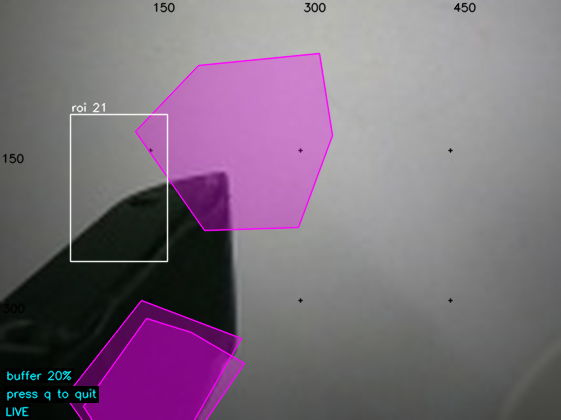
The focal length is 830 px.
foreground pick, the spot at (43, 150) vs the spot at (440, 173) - The spot at (440, 173)
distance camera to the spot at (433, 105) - 6.9 inches
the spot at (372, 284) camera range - 6.0 inches
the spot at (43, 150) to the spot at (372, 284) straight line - 3.3 inches
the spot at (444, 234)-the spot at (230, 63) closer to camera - The spot at (444, 234)
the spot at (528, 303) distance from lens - 5.5 inches
